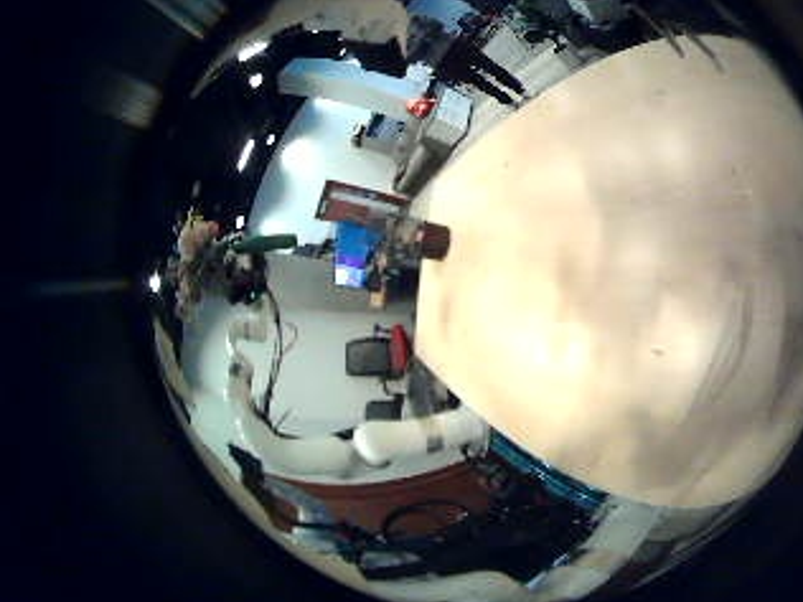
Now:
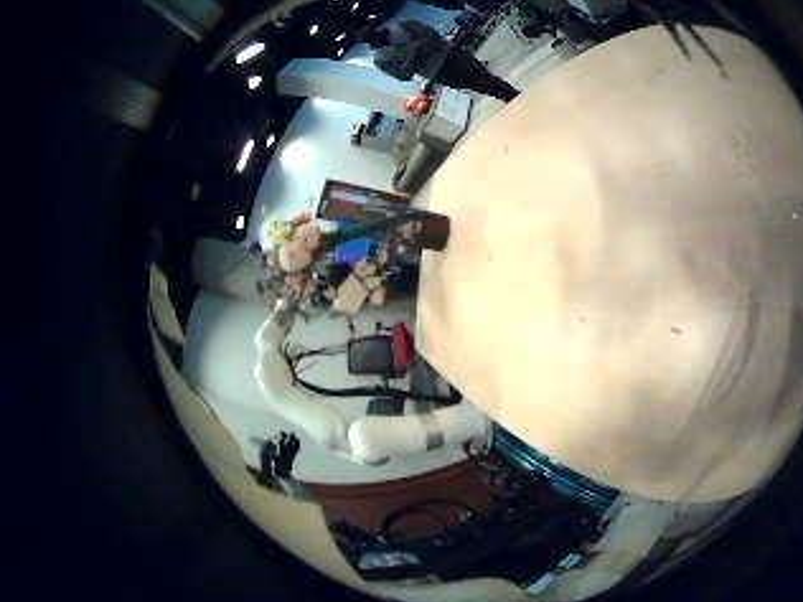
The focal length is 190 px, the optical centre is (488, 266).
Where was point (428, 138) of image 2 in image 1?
[428, 141]
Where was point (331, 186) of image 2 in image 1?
[331, 187]
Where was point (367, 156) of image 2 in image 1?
[367, 157]
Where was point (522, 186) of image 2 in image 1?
[522, 200]
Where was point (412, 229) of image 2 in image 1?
[413, 237]
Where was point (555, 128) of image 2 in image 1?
[556, 142]
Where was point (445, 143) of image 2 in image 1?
[445, 146]
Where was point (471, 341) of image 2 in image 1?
[471, 349]
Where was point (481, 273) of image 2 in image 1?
[481, 283]
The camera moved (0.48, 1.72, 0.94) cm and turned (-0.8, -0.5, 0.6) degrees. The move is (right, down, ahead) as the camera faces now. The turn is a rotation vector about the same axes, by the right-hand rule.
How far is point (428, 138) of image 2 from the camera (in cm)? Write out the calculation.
Match in image 1: (428, 141)
Lens distortion: too large to triangulate
Depth by eye ≈ 241.8 cm
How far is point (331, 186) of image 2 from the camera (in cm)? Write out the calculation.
Match in image 1: (331, 187)
Lens distortion: too large to triangulate
Depth by eye ≈ 289.8 cm
